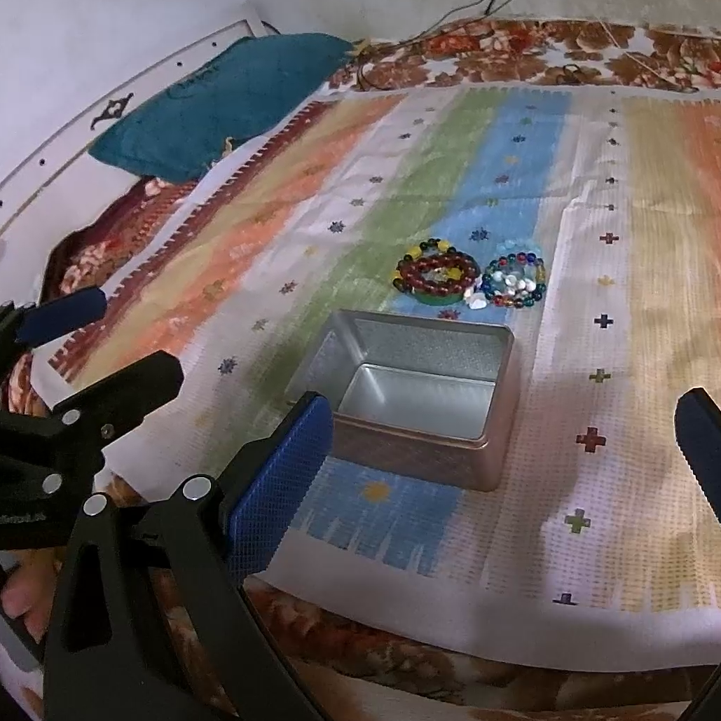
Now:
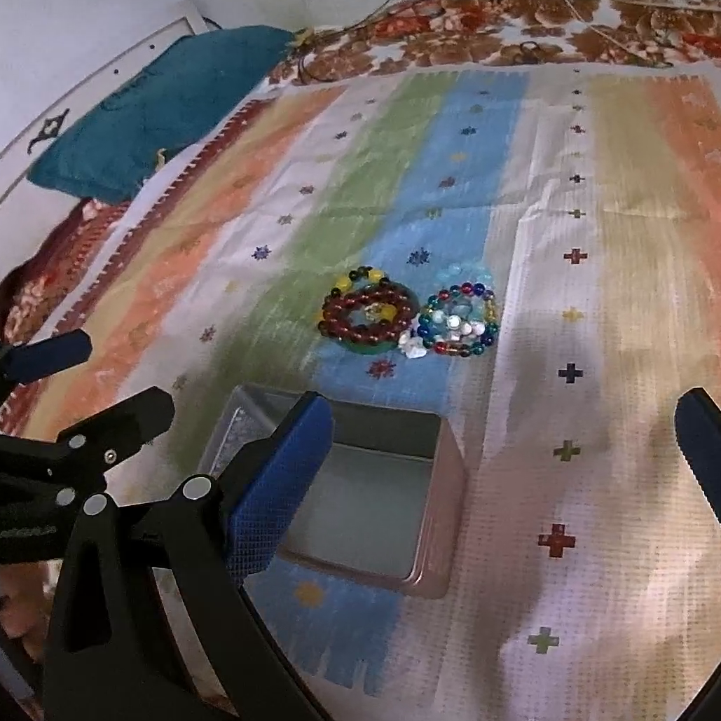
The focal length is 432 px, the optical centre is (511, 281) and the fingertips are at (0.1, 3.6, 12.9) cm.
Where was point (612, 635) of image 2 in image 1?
[633, 525]
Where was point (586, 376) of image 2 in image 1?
[616, 324]
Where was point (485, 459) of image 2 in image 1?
[534, 383]
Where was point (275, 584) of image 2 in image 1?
[343, 483]
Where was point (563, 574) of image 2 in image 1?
[596, 467]
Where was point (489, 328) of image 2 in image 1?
[539, 286]
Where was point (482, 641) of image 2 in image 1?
[526, 525]
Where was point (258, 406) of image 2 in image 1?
[350, 331]
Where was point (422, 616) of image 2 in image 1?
[476, 507]
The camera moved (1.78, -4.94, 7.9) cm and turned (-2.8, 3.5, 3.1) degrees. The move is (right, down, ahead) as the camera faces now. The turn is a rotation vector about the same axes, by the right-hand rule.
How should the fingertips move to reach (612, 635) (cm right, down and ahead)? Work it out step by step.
Same point in image 1: (633, 525)
Lens distortion: too large to triangulate
Depth by eye ≈ 16.5 cm
Right of the camera ≈ 5.3 cm
Down from the camera ≈ 18.6 cm
From the fingertips = (right, down, depth) − fingertips = (5.3, 18.6, 16.5) − (0.1, 3.6, 12.9) = (5.2, 15.0, 3.6) cm
Would closing now pinch that exact spot? no
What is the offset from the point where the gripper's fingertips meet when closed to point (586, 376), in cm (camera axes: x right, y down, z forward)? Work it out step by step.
Same point in image 1: (616, 324)
Lens distortion: small
Corrected for the turn = (616, 324) rotated by (2.8, -3.5, -3.1) degrees = (590, 297)
Shift in y = 297 − 376 = -79 px
Pixels from centre = 297 − 281 = 16 px
Depth = (focal length × move down − pixels from centre × move ahead) ÷ shift = (432 × (-4.94) − 16 × 7.9) ÷ (-79) = (-2134.08 − 126.4) ÷ (-79) = -2260.48 ÷ (-79) = 28.6 cm
Right of the camera ≈ 5.1 cm
Down from the camera ≈ 6.5 cm
From the fingertips = (right, down, depth) − fingertips = (5.1, 6.5, 28.6) − (0.1, 3.6, 12.9) = (5.0, 2.9, 15.7) cm
Would closing now pinch that exact spot? no
